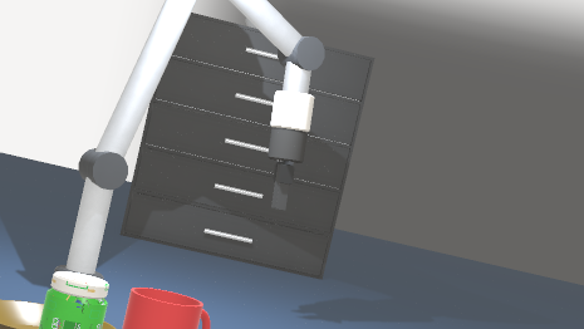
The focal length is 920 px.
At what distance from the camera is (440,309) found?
7.903 feet

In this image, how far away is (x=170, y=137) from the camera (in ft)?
7.86

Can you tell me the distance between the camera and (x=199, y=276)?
1.94 meters

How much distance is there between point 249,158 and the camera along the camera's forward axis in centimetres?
241.9

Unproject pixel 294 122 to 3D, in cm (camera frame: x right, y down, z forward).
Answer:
(0.4, -7.1, 157.5)

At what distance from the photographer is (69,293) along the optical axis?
0.89 m

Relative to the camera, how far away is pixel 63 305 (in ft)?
2.90

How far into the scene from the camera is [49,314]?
89.0 cm

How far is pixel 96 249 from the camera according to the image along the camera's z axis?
1.41 metres

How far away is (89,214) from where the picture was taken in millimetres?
1403
